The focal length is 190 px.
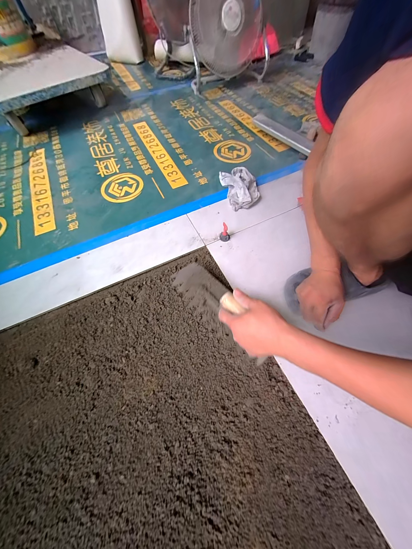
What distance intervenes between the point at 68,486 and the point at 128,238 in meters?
0.571

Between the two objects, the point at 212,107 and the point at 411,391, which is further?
the point at 212,107

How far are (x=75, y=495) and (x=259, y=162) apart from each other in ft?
3.511

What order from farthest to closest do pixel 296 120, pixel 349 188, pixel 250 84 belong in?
pixel 250 84 > pixel 296 120 > pixel 349 188

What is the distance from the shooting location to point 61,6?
1.267 m

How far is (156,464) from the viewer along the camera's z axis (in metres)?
0.349

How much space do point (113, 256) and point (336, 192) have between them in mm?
561

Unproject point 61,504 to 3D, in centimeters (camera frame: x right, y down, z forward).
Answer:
(-25.6, 40.7, 32.8)

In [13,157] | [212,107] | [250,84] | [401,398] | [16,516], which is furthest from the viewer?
[250,84]

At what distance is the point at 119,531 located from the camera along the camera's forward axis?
313 millimetres

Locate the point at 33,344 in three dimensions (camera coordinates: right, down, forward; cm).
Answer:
(-42.1, 17.2, 45.3)

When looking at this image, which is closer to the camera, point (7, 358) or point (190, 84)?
point (7, 358)

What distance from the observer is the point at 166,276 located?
53.3 cm

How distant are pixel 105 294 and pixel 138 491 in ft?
1.351

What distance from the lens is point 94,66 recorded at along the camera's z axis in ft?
3.120

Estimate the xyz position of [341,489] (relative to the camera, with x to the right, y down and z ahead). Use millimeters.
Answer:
(237, 376, 324)

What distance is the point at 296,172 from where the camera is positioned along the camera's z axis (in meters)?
0.738

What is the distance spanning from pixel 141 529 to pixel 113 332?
34.4 centimetres

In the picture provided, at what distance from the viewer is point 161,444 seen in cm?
36.2

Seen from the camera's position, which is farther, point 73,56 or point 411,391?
point 73,56

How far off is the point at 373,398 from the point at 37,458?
57.4cm

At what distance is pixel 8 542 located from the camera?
0.309 metres

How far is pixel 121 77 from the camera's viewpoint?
4.277 ft
